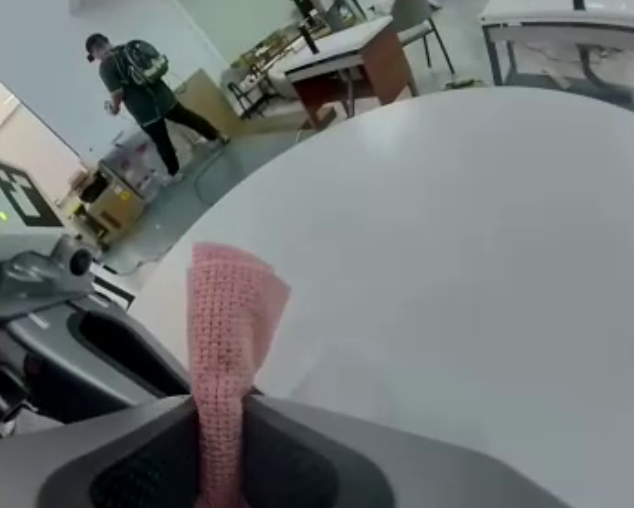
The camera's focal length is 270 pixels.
### Of pixel (x=249, y=52) and pixel (x=443, y=269), which is a longer way from the camera?
pixel (x=249, y=52)

### Quick check: how far is pixel (x=289, y=349) from pixel (x=189, y=404)? [centimeters] Number only.
7.0

### Find the real distance, not the image one, between pixel (x=251, y=108) and pixel (x=249, y=52). [centimeters] Number only.
93.0

### Pixel (x=139, y=264) — depth? [centimeters] Number only.
188.0

### depth of pixel (x=461, y=207) relative to pixel (x=189, y=404), how much more
[centimeters] Number only.
7.9

### camera to pixel (x=251, y=108) distance pls
[centimeters] Number only.
386.7

### Depth estimate for pixel (x=289, y=349), please. [centimeters] Number only.
14.7

